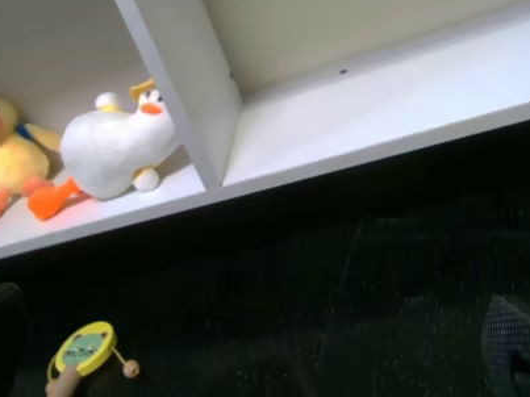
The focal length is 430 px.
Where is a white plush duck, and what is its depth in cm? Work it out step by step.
Pixel: (119, 142)
Endpoints: (85, 114), (110, 197)
Span in the image = sqrt((110 - 85)^2 + (197 - 114)^2) = 87 px
Physical span ≈ 7.3 cm
Depth = focal length * physical span / span in the image = 430 * 7.3 / 87 = 36.1 cm
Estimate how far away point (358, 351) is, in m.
0.27
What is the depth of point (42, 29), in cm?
43.1
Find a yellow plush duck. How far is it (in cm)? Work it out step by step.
Pixel: (11, 155)
Endpoints: (5, 208), (14, 107)
Span in the image = sqrt((14 - 5)^2 + (208 - 107)^2) = 101 px
Physical span ≈ 10.8 cm
Depth = focal length * physical span / span in the image = 430 * 10.8 / 101 = 46.0 cm
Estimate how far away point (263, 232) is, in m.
0.41
